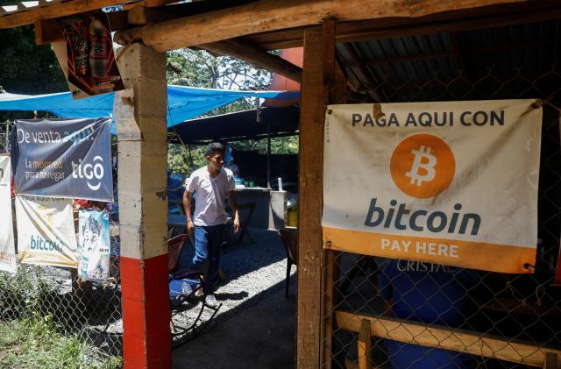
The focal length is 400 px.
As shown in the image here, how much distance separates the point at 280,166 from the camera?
1340 centimetres

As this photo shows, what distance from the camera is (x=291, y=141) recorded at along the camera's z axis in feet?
82.3

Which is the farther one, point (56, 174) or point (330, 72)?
point (56, 174)

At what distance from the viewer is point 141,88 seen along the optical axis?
9.13 feet

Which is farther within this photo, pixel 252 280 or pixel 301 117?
pixel 252 280

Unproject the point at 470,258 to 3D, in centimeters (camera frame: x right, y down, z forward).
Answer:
(90, 35, 190)

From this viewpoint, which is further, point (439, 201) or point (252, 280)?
point (252, 280)

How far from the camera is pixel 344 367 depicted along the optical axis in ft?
11.3

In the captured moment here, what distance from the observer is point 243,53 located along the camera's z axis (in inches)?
126

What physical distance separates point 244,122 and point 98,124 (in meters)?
8.12

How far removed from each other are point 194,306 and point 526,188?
4.16 m

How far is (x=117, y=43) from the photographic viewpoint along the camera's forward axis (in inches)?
113

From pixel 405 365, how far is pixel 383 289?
46 centimetres

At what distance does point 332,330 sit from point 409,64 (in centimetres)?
342

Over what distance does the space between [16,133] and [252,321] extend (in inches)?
121

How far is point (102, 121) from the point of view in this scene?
319 cm

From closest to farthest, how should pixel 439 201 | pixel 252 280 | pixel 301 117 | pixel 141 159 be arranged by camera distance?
pixel 439 201 → pixel 301 117 → pixel 141 159 → pixel 252 280

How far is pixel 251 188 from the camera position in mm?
10469

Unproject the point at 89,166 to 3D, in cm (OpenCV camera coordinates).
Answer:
(-155, -15, 324)

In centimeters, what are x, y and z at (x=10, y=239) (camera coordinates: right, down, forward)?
(-258, 53, 382)

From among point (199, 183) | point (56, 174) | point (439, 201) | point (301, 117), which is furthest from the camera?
point (199, 183)

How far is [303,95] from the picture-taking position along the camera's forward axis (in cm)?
229

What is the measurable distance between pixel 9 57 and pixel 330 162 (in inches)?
462
